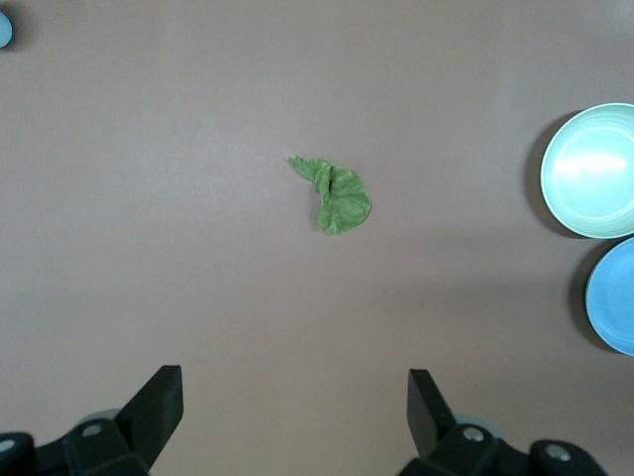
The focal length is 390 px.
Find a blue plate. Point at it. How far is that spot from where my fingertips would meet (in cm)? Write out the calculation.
Where the fingertips would meet: pixel (295, 387), depth ≈ 16.4 cm
Blue plate: pixel (610, 283), depth ≈ 59.5 cm
Forward = object depth − fingertip depth = 59.5 − 16.4 = 43.1 cm
Right of the fingertips ≈ 46.5 cm
Down from the fingertips ≈ 0.2 cm
Distance = √(forward² + right² + down²) = √(43.1² + 46.5² + 0.2²) = 63.4 cm
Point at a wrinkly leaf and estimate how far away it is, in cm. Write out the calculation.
Position in the image: (347, 205)
Edge pixels: (321, 160), (350, 228)
Span in the image = √((350 − 321)² + (228 − 160)²) = 74 px
Actual span ≈ 11.8 cm
Distance = focal length × actual span / span in the image = 390 × 11.8 / 74 = 62.2 cm
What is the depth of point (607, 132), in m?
0.575
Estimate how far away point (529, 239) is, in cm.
60.9
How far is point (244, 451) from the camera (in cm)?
67.8
